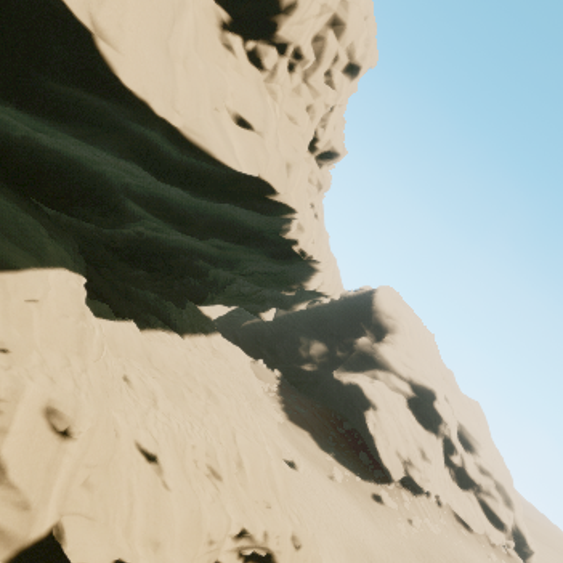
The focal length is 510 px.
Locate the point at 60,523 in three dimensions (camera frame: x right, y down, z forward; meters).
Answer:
(-4.37, 4.84, 9.90)

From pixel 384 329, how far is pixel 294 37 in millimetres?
62814

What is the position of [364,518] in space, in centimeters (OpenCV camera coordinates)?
(745, 2117, 4273)

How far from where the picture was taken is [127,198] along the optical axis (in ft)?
60.1

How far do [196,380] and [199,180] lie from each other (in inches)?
375

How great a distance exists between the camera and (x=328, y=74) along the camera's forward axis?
16594 millimetres

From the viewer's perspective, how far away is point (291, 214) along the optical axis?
13.9 metres

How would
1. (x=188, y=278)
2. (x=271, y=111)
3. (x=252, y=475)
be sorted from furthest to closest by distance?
(x=188, y=278), (x=252, y=475), (x=271, y=111)

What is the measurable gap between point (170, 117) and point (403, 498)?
2019 inches

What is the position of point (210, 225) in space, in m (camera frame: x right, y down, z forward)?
(-2.24, -1.70, 17.36)

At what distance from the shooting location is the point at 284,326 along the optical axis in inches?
2937

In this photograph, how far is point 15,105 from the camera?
8787 mm

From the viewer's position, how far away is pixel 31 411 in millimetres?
10058

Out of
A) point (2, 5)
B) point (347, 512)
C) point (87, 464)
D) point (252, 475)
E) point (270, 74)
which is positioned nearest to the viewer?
point (2, 5)

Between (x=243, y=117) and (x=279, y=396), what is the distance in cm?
5013

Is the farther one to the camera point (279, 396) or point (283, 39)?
point (279, 396)

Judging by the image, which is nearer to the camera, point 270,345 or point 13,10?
point 13,10

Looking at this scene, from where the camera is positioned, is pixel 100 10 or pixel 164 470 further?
pixel 164 470

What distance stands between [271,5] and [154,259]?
13083 millimetres

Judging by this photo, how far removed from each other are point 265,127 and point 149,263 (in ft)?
44.8

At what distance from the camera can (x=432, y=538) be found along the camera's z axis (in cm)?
4843

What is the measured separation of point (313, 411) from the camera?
58.0 m

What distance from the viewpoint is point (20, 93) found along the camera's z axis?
28.4 feet
